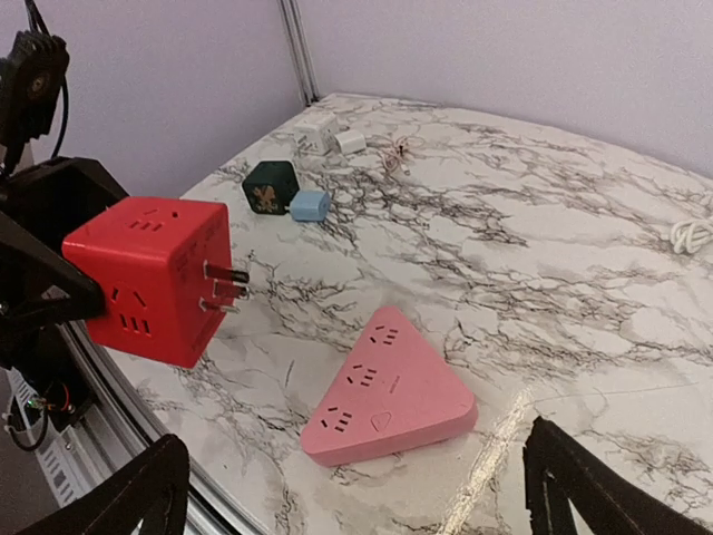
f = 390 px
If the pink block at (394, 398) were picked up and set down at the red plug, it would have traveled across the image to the left.
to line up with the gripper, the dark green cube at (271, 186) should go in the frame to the right.
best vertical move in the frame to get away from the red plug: down
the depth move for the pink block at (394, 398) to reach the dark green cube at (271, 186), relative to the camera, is farther
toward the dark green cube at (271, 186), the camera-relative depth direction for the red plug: farther
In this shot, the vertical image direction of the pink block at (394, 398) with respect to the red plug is down.
